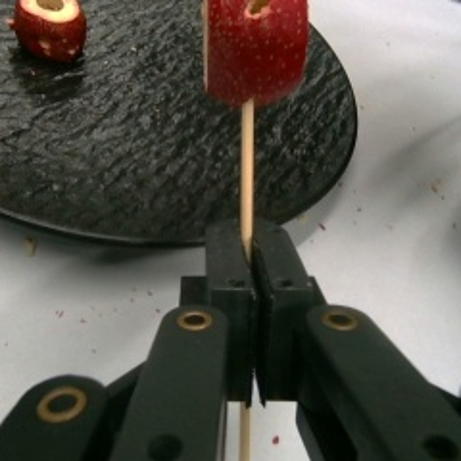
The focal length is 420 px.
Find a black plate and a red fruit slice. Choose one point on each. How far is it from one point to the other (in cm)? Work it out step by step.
Black plate: pixel (85, 146), depth ≈ 15.6 cm
Red fruit slice: pixel (48, 24), depth ≈ 16.8 cm
Difference across the image ≈ 5.5 cm
Depth difference = 16.8 - 15.6 = 1.2 cm
Distance = sqrt(difference across the image^2 + depth difference^2) = sqrt(5.5^2 + 1.2^2) = 5.6 cm
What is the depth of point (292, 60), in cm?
9.1
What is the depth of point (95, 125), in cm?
16.5
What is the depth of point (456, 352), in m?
0.157
